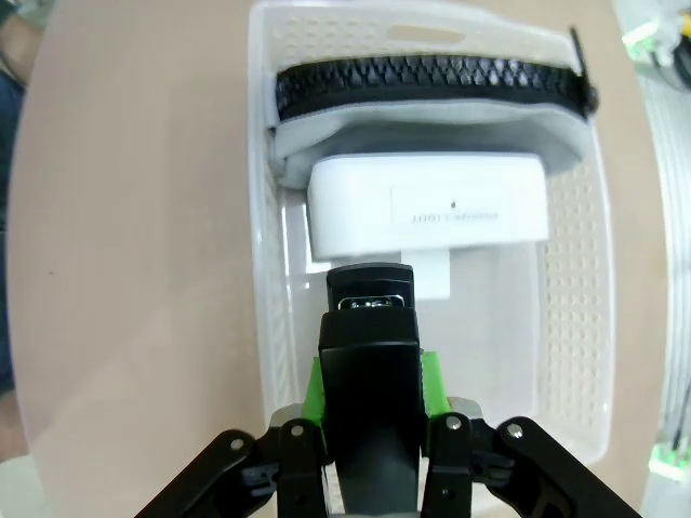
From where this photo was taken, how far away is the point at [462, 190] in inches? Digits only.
7.5
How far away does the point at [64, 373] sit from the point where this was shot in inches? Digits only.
8.9
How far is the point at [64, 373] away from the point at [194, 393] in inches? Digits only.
4.1
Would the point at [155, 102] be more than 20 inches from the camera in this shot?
no
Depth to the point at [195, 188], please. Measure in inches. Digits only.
9.7
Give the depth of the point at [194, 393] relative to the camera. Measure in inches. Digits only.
9.4
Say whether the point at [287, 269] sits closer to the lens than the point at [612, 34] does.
yes
